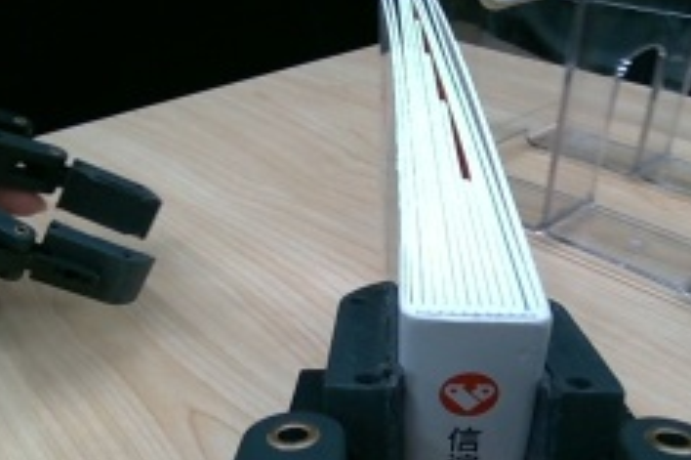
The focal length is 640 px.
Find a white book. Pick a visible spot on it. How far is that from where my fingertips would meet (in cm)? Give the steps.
Where the fingertips would meet: pixel (444, 356), depth ≈ 11.2 cm
White book: pixel (475, 309), depth ≈ 7.3 cm
Ahead = object depth − fingertip depth = 7.3 − 11.2 = -3.9 cm
Right of the fingertips ≈ 0.0 cm
Down from the fingertips ≈ -0.8 cm
Straight-line distance = √(ahead² + right² + down²) = √((-3.9)² + 0.0² + (-0.8)²) = 4.0 cm
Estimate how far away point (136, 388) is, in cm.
24.3
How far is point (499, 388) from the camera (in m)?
0.08
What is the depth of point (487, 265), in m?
0.08
